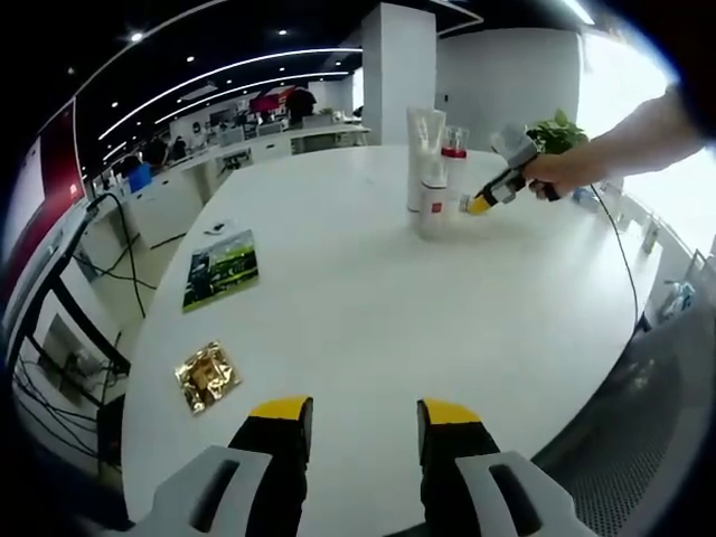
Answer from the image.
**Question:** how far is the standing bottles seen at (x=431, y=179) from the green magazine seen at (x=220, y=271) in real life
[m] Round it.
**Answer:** 0.32 metres

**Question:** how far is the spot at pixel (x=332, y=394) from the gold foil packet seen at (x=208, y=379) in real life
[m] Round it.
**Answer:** 0.12 metres

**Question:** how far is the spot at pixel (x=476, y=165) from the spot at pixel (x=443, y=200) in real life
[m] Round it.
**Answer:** 0.69 metres

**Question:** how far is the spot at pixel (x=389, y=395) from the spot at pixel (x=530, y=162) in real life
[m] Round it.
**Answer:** 0.39 metres

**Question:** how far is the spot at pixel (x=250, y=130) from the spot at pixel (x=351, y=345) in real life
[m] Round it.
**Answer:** 4.93 metres

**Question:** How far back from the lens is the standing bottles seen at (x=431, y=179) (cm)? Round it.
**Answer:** 27 centimetres

